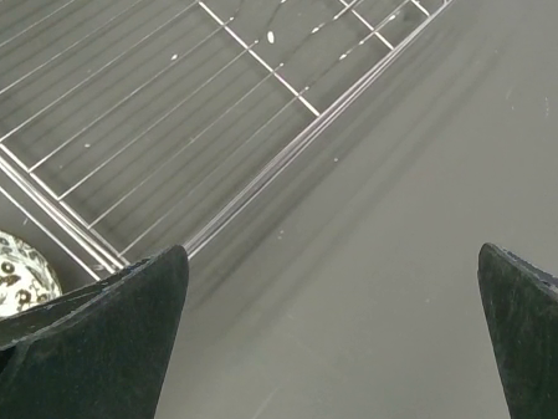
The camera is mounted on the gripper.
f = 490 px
<question>Robot self-check: advance 600 mm in gripper direction; still short of the rack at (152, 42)? Write 1 for yes and 0 for no.</question>
<answer>0</answer>
<question>Compute the lateral displacement of the rack from the center of the fingertips. (in millimeters) Leave out the unit. Use signs: + is left.</question>
<answer>162</answer>
